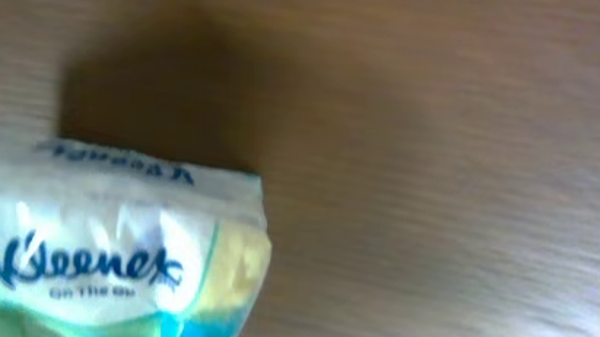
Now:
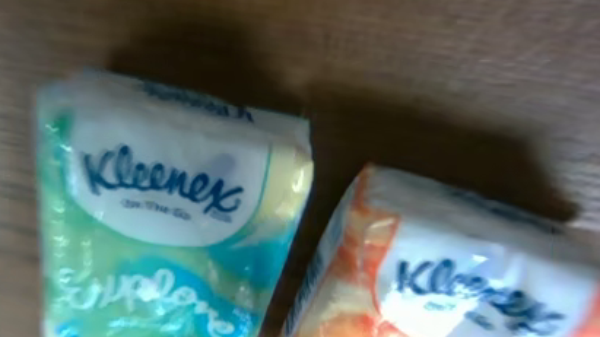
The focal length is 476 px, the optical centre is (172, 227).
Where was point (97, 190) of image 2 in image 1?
moved
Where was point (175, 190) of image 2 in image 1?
moved
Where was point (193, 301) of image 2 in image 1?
moved
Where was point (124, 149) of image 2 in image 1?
moved
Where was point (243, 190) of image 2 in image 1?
moved
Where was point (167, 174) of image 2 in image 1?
moved
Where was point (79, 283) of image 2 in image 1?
moved
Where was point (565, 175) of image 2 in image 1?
out of view
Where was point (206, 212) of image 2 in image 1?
moved
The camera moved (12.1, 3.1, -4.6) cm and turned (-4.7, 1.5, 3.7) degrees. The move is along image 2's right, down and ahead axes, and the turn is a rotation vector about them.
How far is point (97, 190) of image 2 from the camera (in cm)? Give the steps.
Match in image 1: it moved, so can't triangulate
Depth by eye ≈ 8.8 cm
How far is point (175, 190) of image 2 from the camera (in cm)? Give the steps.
Match in image 1: it moved, so can't triangulate
Depth by eye ≈ 8.6 cm
